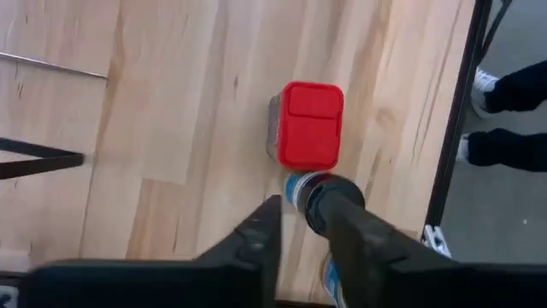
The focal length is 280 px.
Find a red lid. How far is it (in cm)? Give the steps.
Position in the image: (312, 101)
Edges: (306, 170), (313, 83)
Span in the image = √((313 − 306)² + (170 − 83)²) = 87 px
Real span ≈ 6.5 cm
Depth = focal length × real span / span in the image = 280 × 6.5 / 87 = 20.9 cm
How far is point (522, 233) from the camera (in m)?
1.199
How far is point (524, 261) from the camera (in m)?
1.217
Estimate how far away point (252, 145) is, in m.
0.283
